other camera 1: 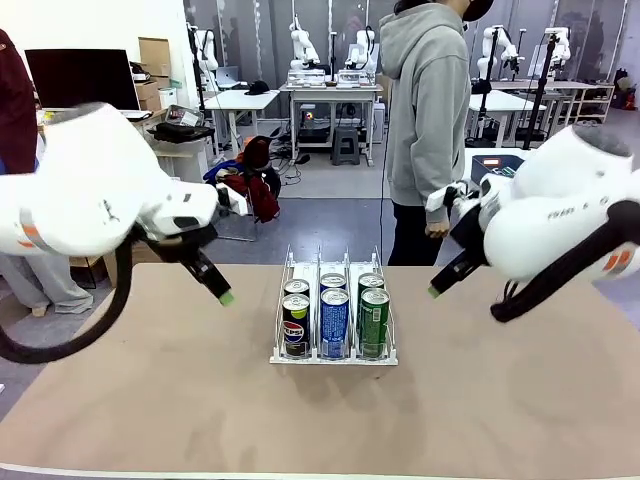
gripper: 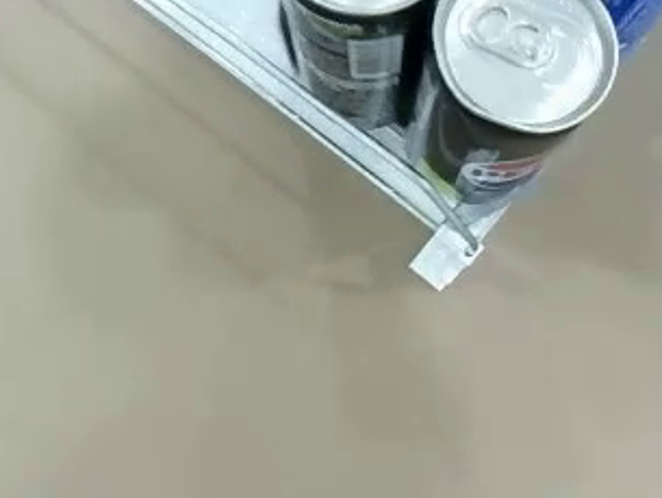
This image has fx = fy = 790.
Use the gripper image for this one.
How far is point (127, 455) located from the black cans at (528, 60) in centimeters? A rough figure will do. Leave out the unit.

23

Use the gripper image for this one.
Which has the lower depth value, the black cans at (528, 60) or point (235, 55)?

black cans at (528, 60)

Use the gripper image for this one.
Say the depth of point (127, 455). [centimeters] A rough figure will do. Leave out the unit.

32

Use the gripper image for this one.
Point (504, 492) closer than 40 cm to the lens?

yes

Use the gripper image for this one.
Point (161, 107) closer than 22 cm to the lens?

no

